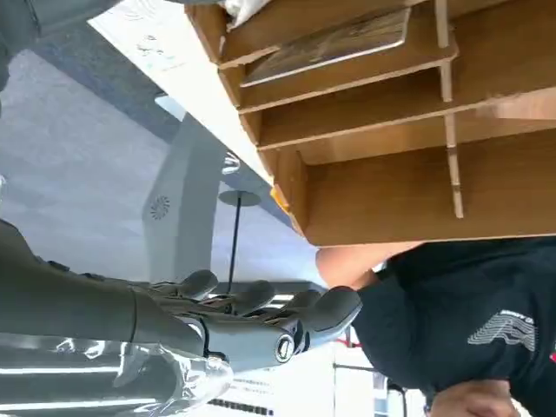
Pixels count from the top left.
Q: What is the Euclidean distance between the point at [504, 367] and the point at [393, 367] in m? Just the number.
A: 0.178
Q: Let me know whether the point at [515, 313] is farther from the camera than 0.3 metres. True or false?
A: True
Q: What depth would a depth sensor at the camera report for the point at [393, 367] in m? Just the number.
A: 0.707
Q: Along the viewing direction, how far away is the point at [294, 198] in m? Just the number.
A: 0.258
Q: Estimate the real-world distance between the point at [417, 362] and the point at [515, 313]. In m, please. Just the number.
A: 0.185
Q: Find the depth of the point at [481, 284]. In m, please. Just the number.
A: 0.679
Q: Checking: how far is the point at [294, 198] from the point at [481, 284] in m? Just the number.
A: 0.558
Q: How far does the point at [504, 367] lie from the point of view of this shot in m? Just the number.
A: 0.670
